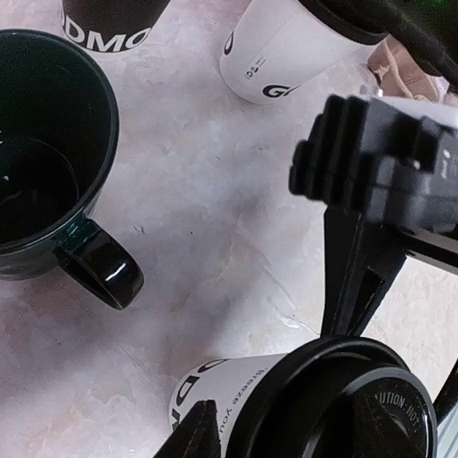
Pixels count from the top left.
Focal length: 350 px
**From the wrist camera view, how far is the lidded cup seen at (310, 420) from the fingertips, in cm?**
1.1 centimeters

